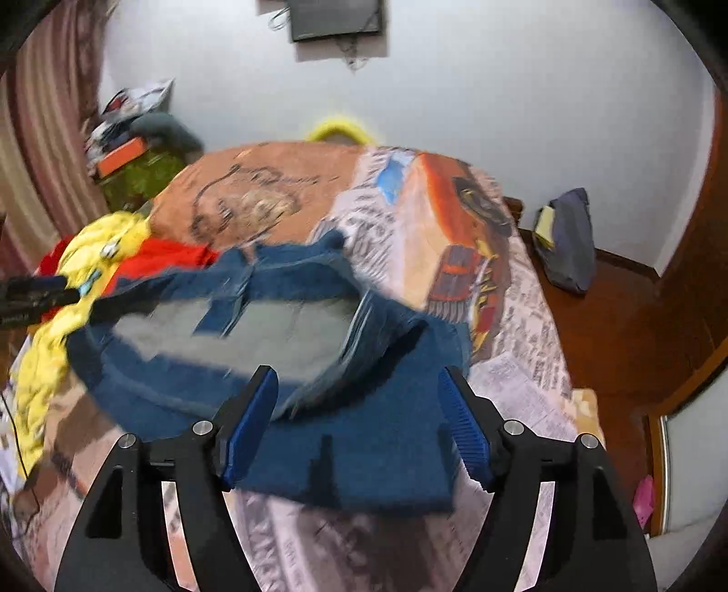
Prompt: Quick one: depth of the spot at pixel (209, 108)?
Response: The spot at pixel (209, 108) sits about 42.8 in away.

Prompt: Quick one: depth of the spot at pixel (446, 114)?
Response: The spot at pixel (446, 114) sits about 37.6 in away.

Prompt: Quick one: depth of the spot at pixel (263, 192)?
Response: The spot at pixel (263, 192) sits about 19.7 in away.

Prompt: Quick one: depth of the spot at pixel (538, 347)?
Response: The spot at pixel (538, 347) sits about 11.1 in away.

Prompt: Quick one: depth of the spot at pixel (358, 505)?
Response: The spot at pixel (358, 505) sits about 5.9 in away.

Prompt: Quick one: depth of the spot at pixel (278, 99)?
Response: The spot at pixel (278, 99) sits about 41.0 in away.

